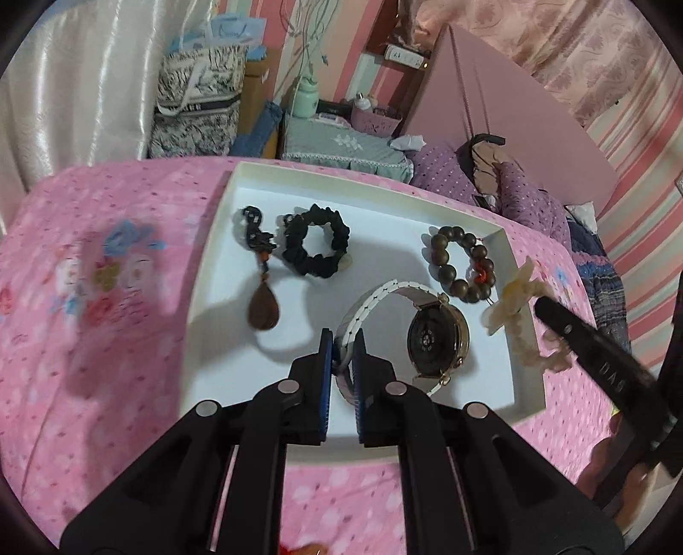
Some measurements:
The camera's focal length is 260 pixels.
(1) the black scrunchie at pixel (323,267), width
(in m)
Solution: approx. 0.057 m
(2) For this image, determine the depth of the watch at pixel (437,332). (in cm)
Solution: approx. 13.6 cm
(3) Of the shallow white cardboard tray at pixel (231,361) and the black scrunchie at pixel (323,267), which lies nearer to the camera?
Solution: the shallow white cardboard tray
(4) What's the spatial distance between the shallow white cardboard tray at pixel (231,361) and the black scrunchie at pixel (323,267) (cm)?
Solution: approx. 10.6 cm
